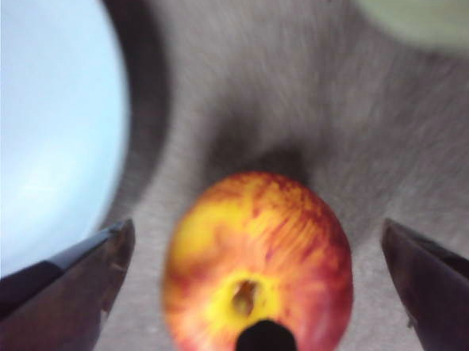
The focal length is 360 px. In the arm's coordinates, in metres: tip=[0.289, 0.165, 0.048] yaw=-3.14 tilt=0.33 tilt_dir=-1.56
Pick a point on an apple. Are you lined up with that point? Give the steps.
Apple: pixel (258, 260)
Spot straight below the gripper: (259, 228)
Offset right in the image ≈ -0.001 m
Offset up in the image ≈ -0.003 m
Image right, in the arm's axes = (cos(yaw), sin(yaw)) = (cos(-3.14), sin(-3.14)) = (-1.000, -0.002)
Image up, in the arm's axes = (-sin(yaw), cos(yaw)) = (0.002, -1.000)
Move = offset right * image right + offset up * image up = -0.001 * (-1.000, -0.002) + (-0.003) * (0.002, -1.000) = (0.001, 0.003) m
Goal = tip + move = (0.289, 0.165) + (0.001, 0.003) = (0.290, 0.168) m
Length of the move = sqrt(0.001^2 + 0.003^2) = 0.003 m
Lined up (within 0.02 m)? 0.003 < 0.02, so yes
